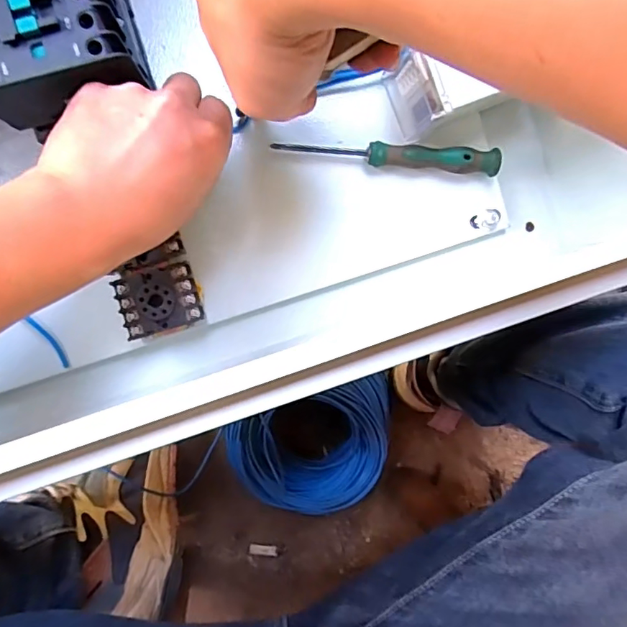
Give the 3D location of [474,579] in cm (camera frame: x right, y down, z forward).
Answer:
(9.0, 14.8, 28.2)

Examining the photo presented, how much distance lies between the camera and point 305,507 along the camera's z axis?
0.59 m

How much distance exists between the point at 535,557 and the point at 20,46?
362 millimetres

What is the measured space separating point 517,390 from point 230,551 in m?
0.43

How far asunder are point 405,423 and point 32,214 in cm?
55.1

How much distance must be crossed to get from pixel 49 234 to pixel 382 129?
0.790ft

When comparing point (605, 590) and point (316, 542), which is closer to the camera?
point (605, 590)

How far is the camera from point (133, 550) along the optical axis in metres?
0.49

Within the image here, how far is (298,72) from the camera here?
189mm

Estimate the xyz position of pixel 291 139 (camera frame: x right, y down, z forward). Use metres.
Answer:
(-0.015, -0.121, 0.352)

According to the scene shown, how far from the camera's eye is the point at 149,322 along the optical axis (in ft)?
1.08

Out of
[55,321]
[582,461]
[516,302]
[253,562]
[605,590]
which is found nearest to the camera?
[516,302]

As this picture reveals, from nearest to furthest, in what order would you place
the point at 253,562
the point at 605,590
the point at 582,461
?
the point at 605,590, the point at 582,461, the point at 253,562

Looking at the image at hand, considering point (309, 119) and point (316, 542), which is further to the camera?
point (316, 542)

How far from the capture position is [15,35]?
24.1 cm

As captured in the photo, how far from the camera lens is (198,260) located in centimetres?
34.8

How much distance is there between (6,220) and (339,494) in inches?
19.18

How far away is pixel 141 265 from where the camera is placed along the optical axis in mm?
331

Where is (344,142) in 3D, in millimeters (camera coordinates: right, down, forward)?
(22, -122, 361)

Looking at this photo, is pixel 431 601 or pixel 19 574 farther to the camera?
pixel 19 574

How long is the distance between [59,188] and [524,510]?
294 millimetres

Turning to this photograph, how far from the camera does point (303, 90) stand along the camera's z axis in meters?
0.20

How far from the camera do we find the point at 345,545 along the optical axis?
0.68 m
